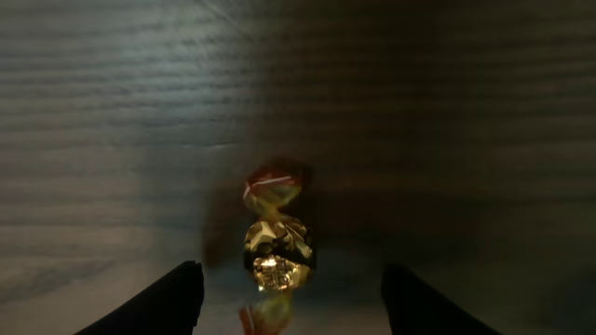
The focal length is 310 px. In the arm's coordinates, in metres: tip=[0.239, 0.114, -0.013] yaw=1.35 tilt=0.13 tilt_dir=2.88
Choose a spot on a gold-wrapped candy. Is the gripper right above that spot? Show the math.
Gold-wrapped candy: pixel (277, 244)
Where the gripper would land: (297, 263)
Gap right in the picture ≈ -0.006 m
Gap up in the picture ≈ 0.012 m
Picture right, in the arm's axes = (cos(yaw), sin(yaw)) = (cos(1.35), sin(1.35)) = (0.219, 0.976)
Picture up, in the arm's axes = (-sin(yaw), cos(yaw)) = (-0.976, 0.219)
Move = gap right × picture right + gap up × picture up = -0.006 × (0.219, 0.976) + 0.012 × (-0.976, 0.219) = (-0.013, -0.003) m
Goal = tip + move = (0.239, 0.114) + (-0.013, -0.003) = (0.226, 0.111) m
Length of the move = √((-0.013)² + (-0.003)²) = 0.013 m
Lined up (within 0.02 m)? 0.013 < 0.02, so yes
